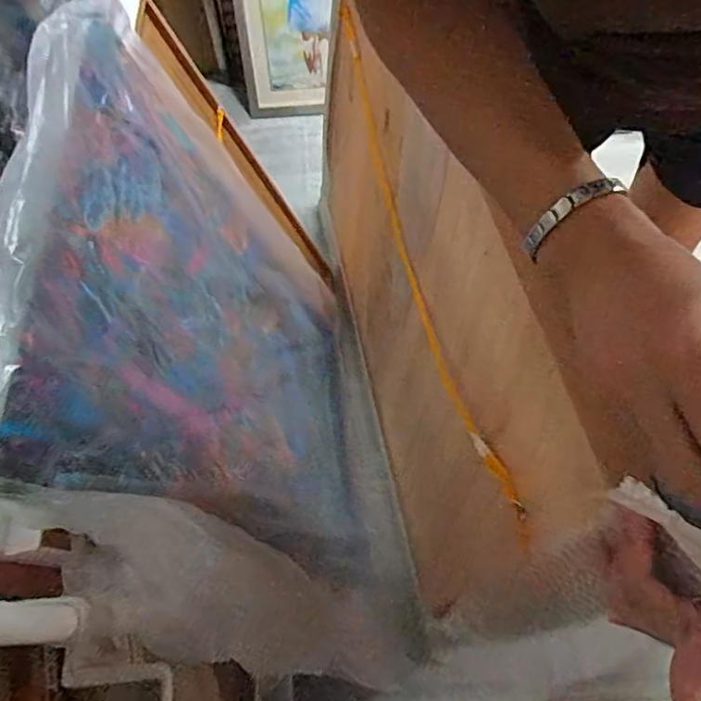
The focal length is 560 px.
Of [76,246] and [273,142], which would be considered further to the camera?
[273,142]

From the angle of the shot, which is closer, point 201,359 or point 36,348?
point 36,348

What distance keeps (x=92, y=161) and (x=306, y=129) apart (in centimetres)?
111.0

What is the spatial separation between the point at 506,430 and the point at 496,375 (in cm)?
5.1

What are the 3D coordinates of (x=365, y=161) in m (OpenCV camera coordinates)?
(0.025, -0.320, 0.923)

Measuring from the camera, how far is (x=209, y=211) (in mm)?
712

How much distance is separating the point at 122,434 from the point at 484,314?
0.334m

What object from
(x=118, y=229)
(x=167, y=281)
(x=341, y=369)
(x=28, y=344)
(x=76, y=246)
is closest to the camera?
(x=28, y=344)

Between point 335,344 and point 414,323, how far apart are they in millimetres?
391

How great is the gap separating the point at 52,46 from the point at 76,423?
13.27 inches

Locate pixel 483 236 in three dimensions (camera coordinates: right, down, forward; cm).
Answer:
(12.5, -10.7, 51.6)

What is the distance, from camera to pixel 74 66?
0.501 meters

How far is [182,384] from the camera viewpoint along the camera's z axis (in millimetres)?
531

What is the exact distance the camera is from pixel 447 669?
91.5 cm

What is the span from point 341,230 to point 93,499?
896 millimetres

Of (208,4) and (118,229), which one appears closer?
(118,229)

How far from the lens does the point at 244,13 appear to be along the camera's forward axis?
4.695ft

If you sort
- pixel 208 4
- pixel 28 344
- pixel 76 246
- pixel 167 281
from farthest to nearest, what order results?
pixel 208 4 → pixel 167 281 → pixel 76 246 → pixel 28 344

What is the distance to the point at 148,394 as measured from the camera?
474mm

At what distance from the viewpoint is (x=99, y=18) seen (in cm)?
54.5

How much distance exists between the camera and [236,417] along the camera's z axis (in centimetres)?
61.4

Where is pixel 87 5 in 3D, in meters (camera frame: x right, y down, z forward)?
(-0.260, -0.342, 0.532)

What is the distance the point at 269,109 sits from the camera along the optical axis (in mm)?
1537
